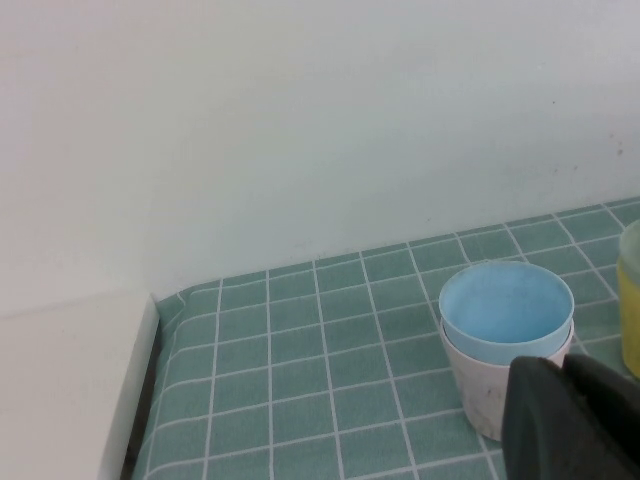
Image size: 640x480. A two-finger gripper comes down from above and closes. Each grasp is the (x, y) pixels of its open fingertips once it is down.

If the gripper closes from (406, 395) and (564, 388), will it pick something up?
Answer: No

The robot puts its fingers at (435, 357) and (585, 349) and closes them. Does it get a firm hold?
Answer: Yes

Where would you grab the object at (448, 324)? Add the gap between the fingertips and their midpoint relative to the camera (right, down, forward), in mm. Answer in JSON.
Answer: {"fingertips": [[434, 332], [581, 335]], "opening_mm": 90, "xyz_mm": [119, 57, 395]}

